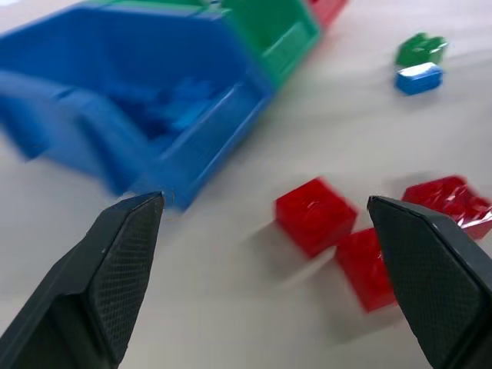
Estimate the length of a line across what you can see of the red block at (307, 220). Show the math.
Physical span ≈ 3.5 cm
Opposite edges: (289, 235), (339, 195)
Apparent span = √((339 - 289)² + (235 - 195)²) = 64 px
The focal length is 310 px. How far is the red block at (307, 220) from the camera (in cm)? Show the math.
Distance from the camera = focal length × physical span / apparent span = 310 × 3.5 / 64 = 17.0 cm
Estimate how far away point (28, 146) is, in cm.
22.1
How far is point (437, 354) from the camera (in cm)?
6.7
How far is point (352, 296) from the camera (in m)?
0.149
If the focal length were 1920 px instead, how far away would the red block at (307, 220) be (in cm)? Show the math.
Distance from the camera = focal length × physical span / apparent span = 1920 × 3.5 / 64 = 105.0 cm
